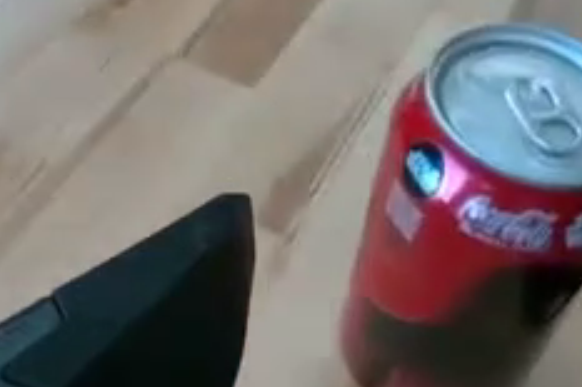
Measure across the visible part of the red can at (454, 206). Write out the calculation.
Physical size ≈ 5.8 cm
Opposite edges: (382, 159), (579, 287)
Size in the image = √((579 − 382)² + (287 − 159)²) = 235 px
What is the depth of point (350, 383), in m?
0.266
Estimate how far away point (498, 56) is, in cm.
20.8
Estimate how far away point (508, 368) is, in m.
0.229
